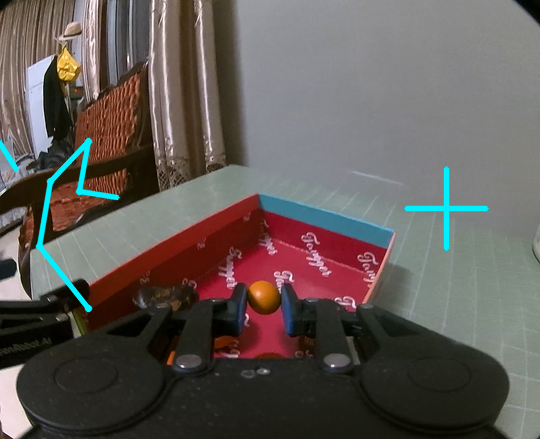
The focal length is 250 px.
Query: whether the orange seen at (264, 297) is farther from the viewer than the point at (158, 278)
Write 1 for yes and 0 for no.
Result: 0
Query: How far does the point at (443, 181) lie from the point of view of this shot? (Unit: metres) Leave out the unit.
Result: 0.369
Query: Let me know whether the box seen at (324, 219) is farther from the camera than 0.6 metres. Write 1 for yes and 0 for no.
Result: 0
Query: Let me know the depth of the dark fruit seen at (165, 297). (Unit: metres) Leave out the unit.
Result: 0.163
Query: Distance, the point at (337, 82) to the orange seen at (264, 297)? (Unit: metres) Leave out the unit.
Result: 0.478
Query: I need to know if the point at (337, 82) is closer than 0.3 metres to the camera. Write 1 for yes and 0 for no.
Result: 0
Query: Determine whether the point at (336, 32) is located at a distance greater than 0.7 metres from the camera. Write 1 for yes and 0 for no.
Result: 0
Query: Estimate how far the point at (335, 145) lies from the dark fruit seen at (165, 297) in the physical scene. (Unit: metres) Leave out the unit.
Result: 0.461
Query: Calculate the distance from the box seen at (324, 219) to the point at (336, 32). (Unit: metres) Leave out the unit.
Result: 0.418
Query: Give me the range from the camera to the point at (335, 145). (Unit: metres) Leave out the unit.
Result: 0.498
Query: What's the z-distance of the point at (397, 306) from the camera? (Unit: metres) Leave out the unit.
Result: 0.205
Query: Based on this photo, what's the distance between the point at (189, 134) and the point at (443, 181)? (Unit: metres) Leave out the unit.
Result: 0.620
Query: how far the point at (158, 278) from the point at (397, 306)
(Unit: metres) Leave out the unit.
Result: 0.223
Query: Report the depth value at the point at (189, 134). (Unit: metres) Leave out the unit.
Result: 0.636
